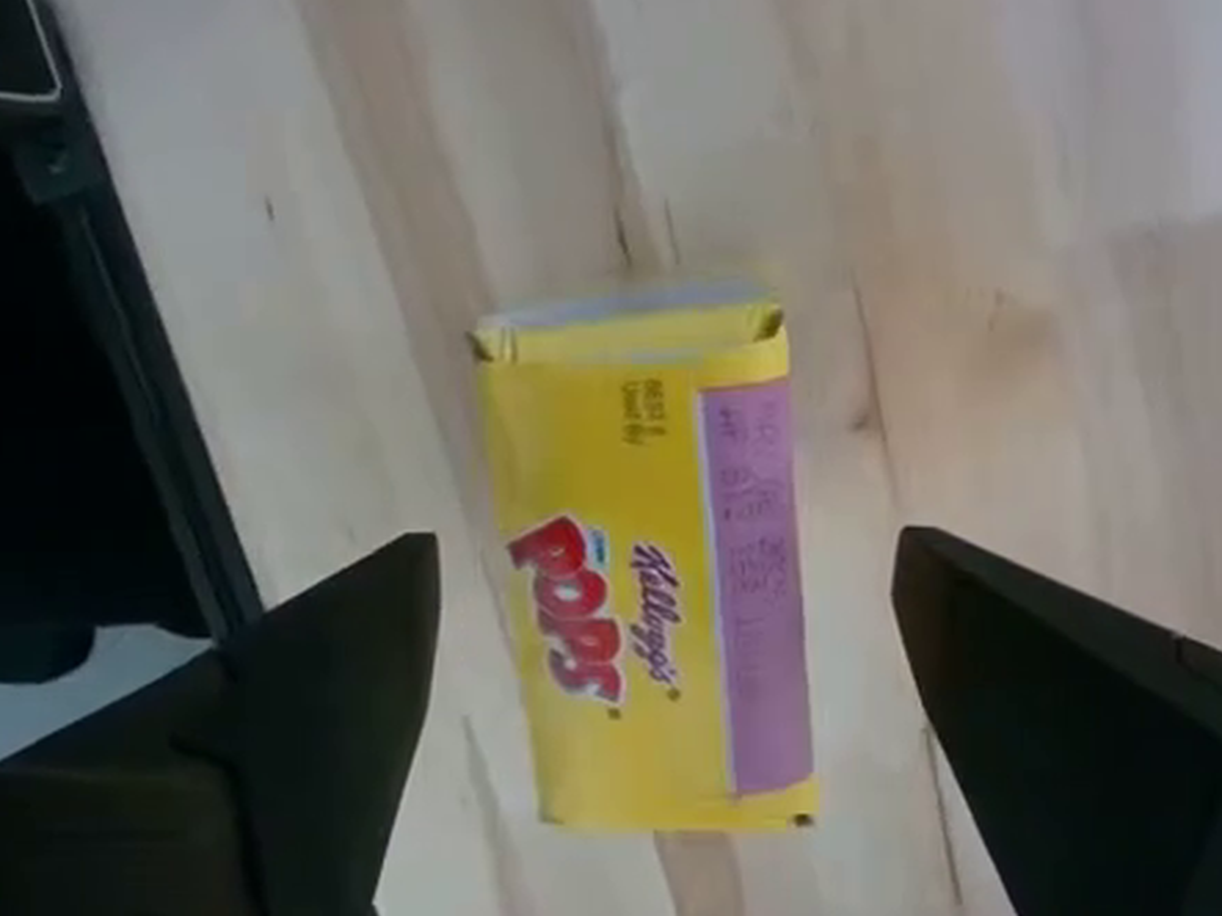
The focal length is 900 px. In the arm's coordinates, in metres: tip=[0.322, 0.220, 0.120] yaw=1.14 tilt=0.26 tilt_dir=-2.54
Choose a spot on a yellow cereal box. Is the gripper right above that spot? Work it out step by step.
Yellow cereal box: pixel (652, 597)
Where the gripper would land: (692, 582)
Offset right in the image ≈ -0.005 m
Offset up in the image ≈ -0.002 m
Image right, in the arm's axes = (cos(yaw), sin(yaw)) = (cos(1.14), sin(1.14)) = (0.418, 0.909)
Image up, in the arm's axes = (-sin(yaw), cos(yaw)) = (-0.909, 0.418)
Move = offset right × image right + offset up × image up = -0.005 × (0.418, 0.909) + (-0.002) × (-0.909, 0.418) = (0.000, -0.005) m
Target = tip + move = (0.322, 0.220) + (0.000, -0.005) = (0.322, 0.215) m
Distance to move = √(0.000² + (-0.005)²) = 0.005 m
Lined up (within 0.02 m)? 0.005 < 0.02, so yes
